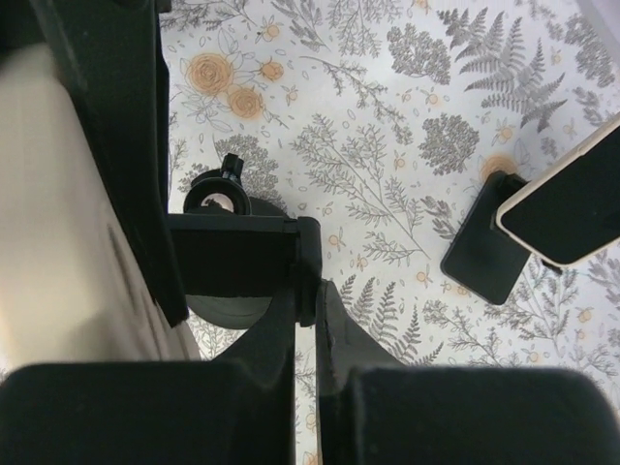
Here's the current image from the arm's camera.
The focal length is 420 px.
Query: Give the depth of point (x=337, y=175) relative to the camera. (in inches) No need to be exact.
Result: 15 in
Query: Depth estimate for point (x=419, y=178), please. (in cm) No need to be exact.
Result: 39 cm
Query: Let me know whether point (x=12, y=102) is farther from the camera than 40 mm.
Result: Yes
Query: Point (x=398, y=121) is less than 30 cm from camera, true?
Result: No
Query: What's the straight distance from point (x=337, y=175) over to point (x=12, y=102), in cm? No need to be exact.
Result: 33 cm
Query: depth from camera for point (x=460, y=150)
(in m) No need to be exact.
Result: 0.40 m
